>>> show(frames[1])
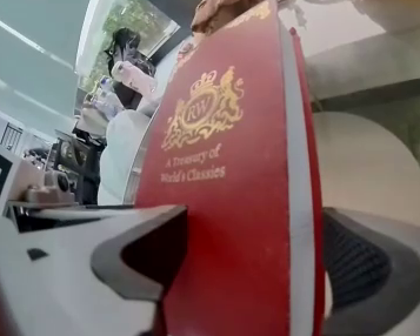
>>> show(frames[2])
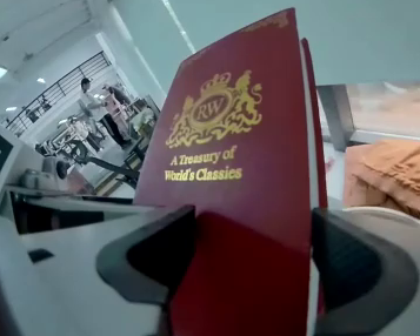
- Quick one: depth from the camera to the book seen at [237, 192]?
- 0.098m.
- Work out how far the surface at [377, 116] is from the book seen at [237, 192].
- 0.900m.
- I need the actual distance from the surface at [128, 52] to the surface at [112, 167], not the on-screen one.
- 2.050m.
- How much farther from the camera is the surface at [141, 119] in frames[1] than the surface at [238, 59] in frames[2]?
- 0.575m.
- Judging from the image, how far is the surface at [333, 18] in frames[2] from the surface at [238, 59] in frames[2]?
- 0.463m.
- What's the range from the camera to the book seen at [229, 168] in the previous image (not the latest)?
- 0.113m.
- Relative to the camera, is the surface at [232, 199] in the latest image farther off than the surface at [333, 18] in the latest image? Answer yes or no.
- No.
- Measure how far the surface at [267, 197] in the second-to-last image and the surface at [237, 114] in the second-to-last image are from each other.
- 0.057m.
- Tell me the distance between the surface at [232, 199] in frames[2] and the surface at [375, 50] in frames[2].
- 0.527m.
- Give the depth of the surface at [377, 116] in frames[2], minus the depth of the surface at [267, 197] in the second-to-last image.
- 0.463m.
